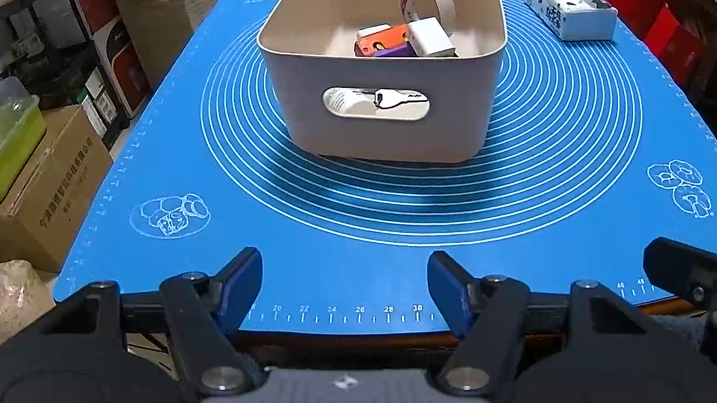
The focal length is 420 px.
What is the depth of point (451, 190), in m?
0.346
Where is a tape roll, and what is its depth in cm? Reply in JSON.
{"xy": [416, 6], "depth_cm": 54.4}
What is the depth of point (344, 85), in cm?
30.8
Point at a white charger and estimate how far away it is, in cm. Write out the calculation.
Location: (428, 37)
Endpoints: (409, 42), (448, 35)
Apparent span = sqrt((448 - 409)^2 + (42 - 35)^2) = 40 px
Actual span ≈ 4.3 cm
Distance from the camera = focal length * actual span / apparent span = 420 * 4.3 / 40 = 45.1 cm
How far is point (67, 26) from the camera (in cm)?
101.2
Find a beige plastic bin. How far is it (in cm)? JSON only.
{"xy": [307, 39], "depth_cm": 45.7}
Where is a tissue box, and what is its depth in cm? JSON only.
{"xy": [576, 19], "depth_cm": 47.5}
